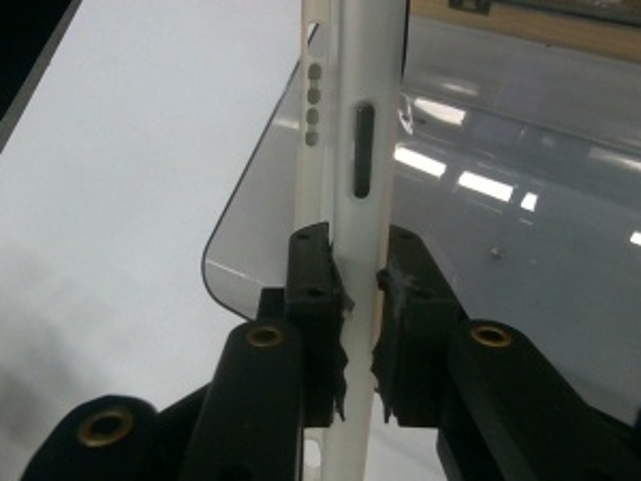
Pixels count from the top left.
What's the depth to the surface at <157, 443>, in cm? It's roughly 5.7 centimetres from the lens.
Need depth of the surface at <332, 287> from the camera. Measure in cm. The camera is 8.1 centimetres from the surface at <332, 287>.
Compute the depth of the surface at <291, 308> in camera coordinates. Measure in cm. 7.7 centimetres, roughly.
